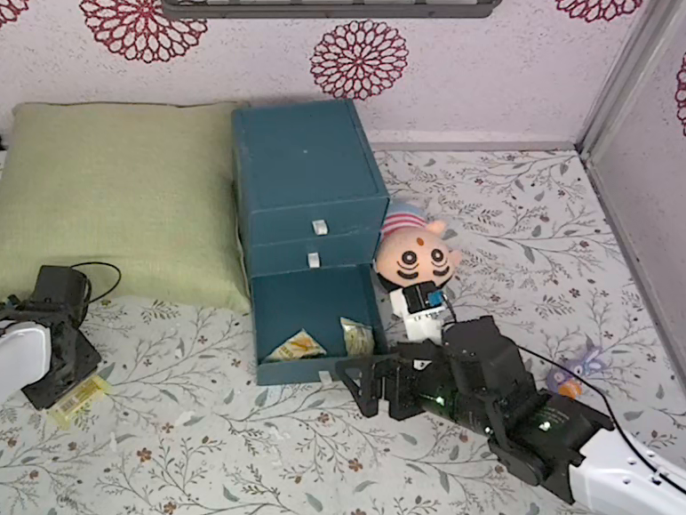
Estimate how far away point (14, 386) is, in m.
0.601
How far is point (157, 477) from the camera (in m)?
0.862
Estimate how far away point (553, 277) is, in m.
1.059
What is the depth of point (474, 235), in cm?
112.1
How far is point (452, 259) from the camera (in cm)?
100.4
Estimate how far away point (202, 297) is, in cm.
96.0
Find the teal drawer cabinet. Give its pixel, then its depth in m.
(311, 183), 0.894 m
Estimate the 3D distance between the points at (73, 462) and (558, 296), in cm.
76.4
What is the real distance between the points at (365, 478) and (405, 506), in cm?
5.8
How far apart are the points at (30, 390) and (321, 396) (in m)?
0.392
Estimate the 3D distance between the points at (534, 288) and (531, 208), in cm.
17.1
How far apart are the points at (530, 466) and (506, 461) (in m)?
0.029
